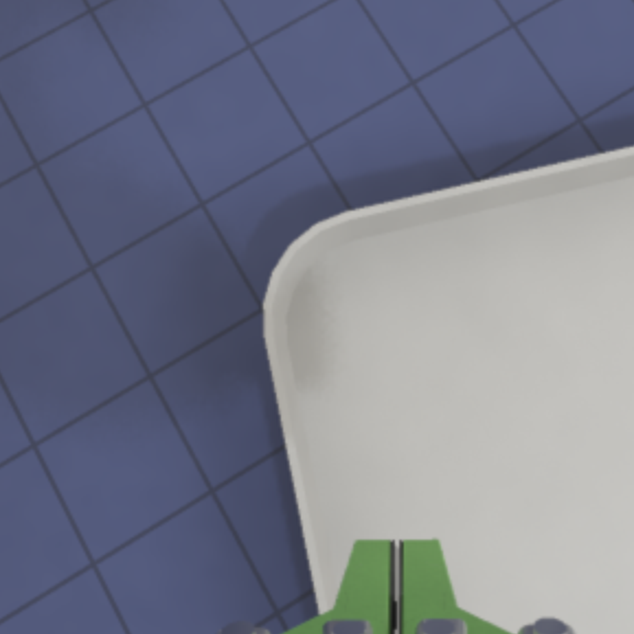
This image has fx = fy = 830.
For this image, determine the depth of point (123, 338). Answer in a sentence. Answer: The photo places point (123, 338) at a depth of 25.0 centimeters.
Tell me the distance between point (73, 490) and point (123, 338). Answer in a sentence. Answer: The 3D distance between point (73, 490) and point (123, 338) comes to 4.4 centimeters.
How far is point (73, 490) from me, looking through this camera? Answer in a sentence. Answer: The range from the camera to point (73, 490) is 24.7 centimeters.
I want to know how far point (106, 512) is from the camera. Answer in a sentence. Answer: Measured from the camera, point (106, 512) is 24.5 centimeters away.
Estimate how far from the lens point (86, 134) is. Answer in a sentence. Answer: The depth of point (86, 134) is 25.9 centimeters.
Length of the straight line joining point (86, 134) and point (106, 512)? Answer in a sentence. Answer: From point (86, 134) to point (106, 512) it is 11.2 centimeters.
